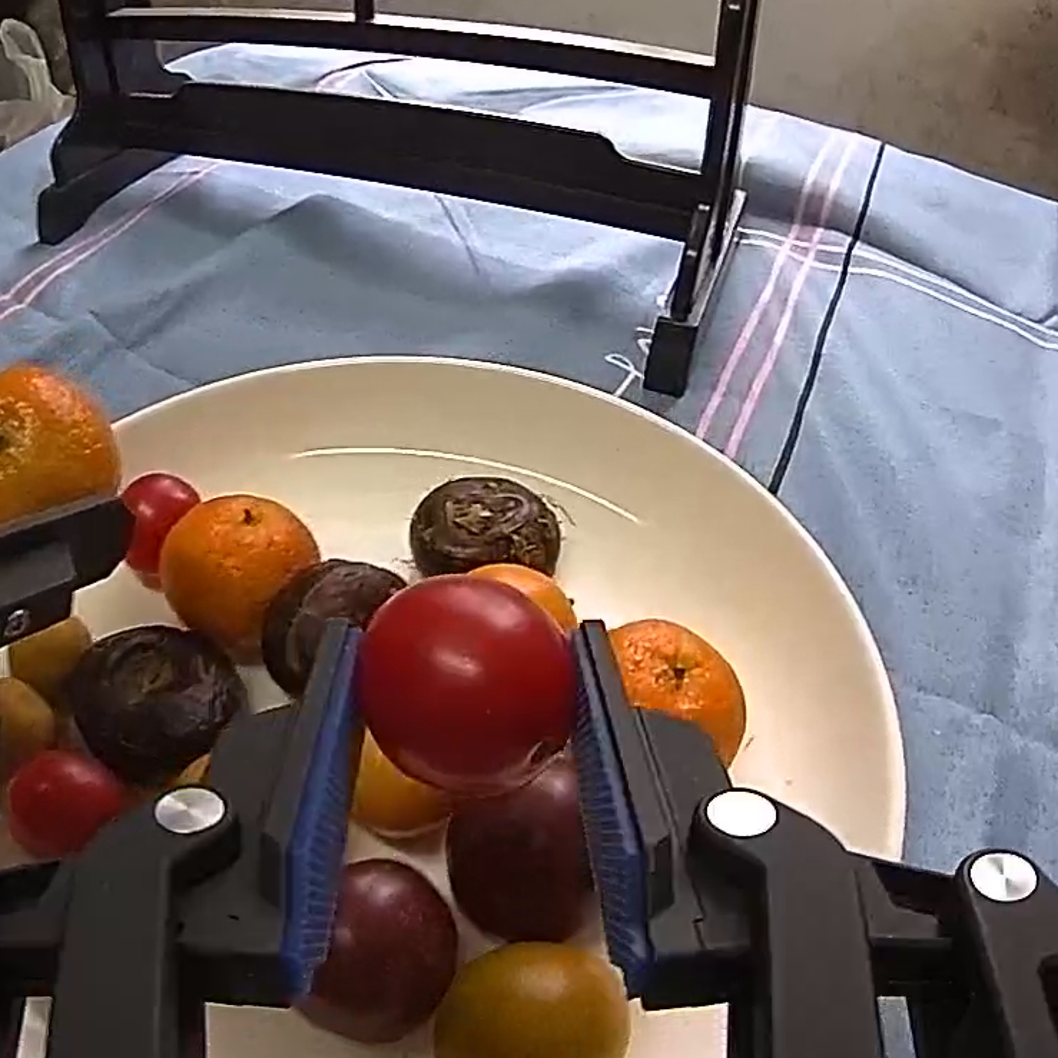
Pushing the small orange fruit located at column 235, row 550 to the red tomato located at column 466, row 673 moves it, in depth from the camera, closer
Left/right direction to push the small orange fruit located at column 235, row 550 to the red tomato located at column 466, row 673: right.
